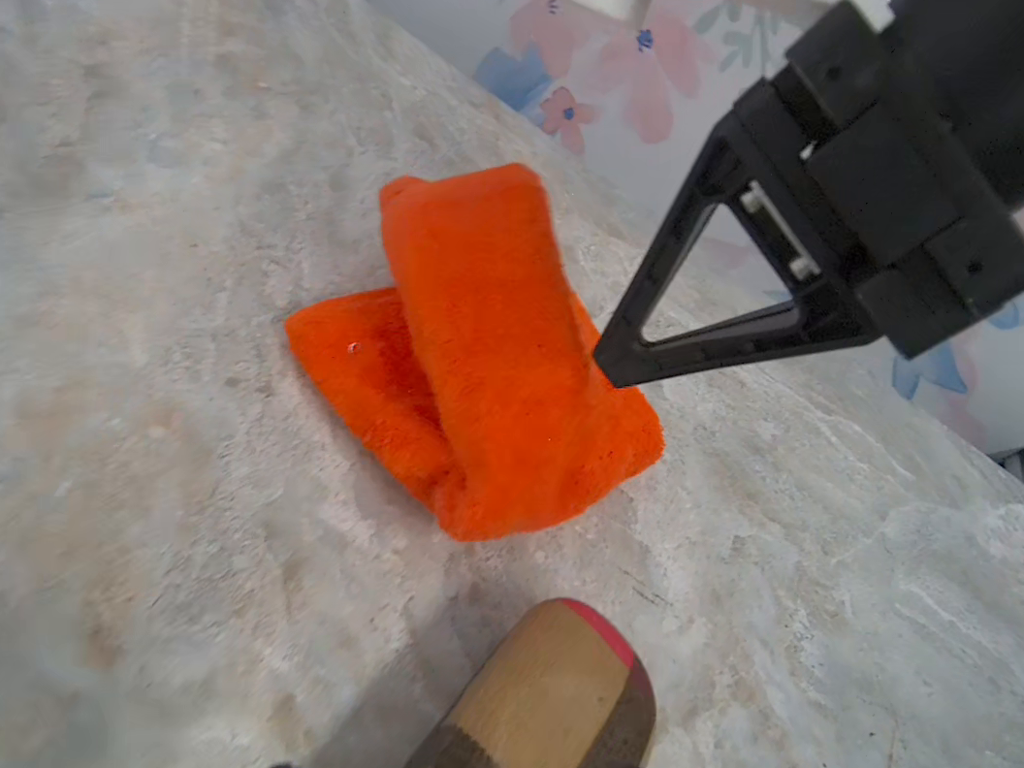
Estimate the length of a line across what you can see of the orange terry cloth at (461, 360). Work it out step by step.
Actual span ≈ 10.2 cm
Opposite edges: (342, 420), (580, 301)
Apparent span = √((580 − 342)² + (420 − 301)²) = 266 px
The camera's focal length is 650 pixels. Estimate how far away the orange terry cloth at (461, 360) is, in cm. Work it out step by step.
Depth = focal length × actual span ÷ apparent span = 650 × 10.2 ÷ 266 = 24.9 cm
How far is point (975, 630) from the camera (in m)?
0.350
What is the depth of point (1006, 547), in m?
0.398
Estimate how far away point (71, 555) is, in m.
0.206
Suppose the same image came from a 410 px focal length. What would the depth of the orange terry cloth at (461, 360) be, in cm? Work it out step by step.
Depth = focal length × actual span ÷ apparent span = 410 × 10.2 ÷ 266 = 15.7 cm
